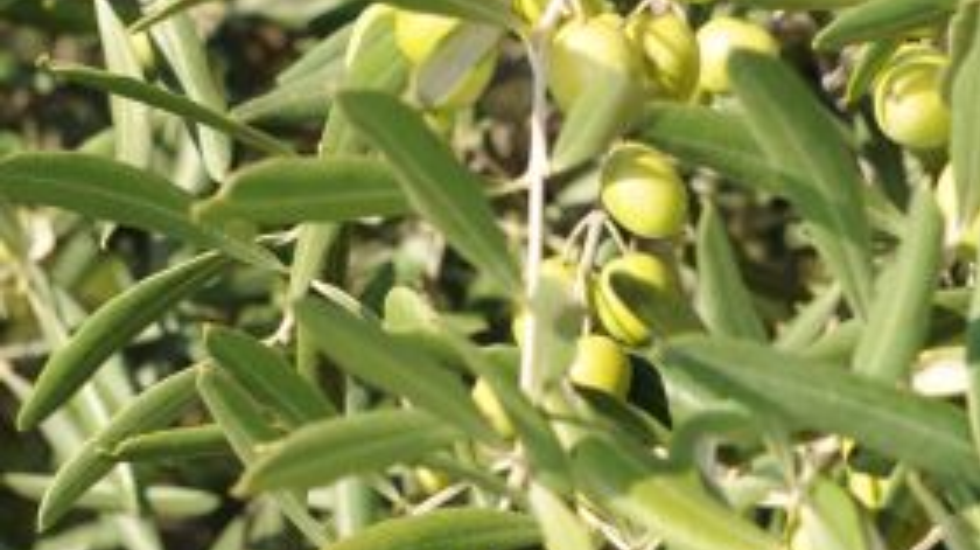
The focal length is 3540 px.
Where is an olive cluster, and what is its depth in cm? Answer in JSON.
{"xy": [603, 64], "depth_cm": 59.5}
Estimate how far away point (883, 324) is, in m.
0.576
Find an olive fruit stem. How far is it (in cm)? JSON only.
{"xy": [533, 211], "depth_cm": 58.2}
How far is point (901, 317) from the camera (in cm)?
57.4
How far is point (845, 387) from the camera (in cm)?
56.1
